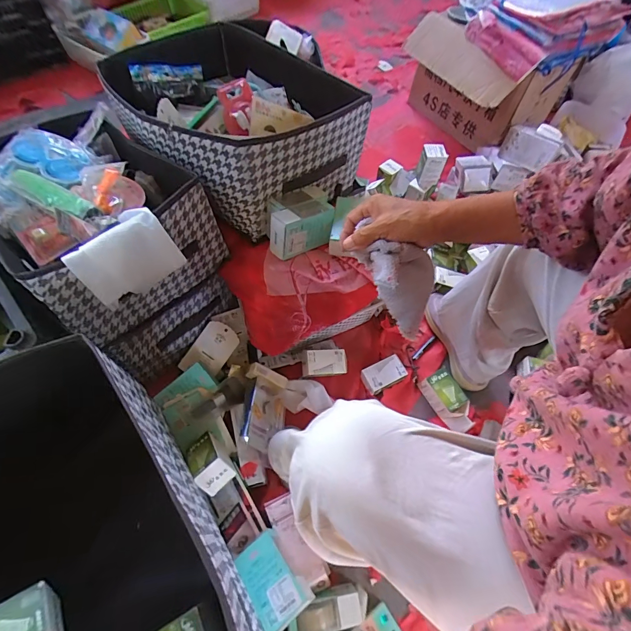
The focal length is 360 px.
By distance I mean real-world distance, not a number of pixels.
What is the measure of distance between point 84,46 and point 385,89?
1005mm

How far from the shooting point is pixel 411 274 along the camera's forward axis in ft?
1.479

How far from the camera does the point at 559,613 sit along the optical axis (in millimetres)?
119

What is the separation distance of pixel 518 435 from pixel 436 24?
1.288 metres

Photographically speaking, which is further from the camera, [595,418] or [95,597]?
[95,597]

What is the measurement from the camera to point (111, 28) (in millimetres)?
1075

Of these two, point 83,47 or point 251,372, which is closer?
point 251,372

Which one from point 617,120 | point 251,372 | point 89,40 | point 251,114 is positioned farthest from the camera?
point 617,120

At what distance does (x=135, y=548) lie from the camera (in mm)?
446

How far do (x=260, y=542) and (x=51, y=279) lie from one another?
0.467 m

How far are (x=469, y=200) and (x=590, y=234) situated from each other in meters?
0.119

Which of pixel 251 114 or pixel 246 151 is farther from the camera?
pixel 251 114

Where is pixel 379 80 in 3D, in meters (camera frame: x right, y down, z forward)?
(0.242, -0.884, 1.348)

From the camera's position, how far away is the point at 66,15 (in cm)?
109.7

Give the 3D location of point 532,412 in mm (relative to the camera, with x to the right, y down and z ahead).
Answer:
(161, 72, 266)

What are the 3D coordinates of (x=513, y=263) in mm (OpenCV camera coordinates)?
(274, -72, 494)

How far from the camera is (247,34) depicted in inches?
27.49

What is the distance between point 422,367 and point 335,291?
0.984 ft

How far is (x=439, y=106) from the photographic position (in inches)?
47.33

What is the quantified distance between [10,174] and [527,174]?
1.115 metres

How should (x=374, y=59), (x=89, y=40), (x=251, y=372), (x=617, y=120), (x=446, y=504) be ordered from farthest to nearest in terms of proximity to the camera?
1. (x=374, y=59)
2. (x=617, y=120)
3. (x=89, y=40)
4. (x=251, y=372)
5. (x=446, y=504)

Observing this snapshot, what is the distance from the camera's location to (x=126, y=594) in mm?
424

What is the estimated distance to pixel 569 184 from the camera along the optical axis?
359 millimetres
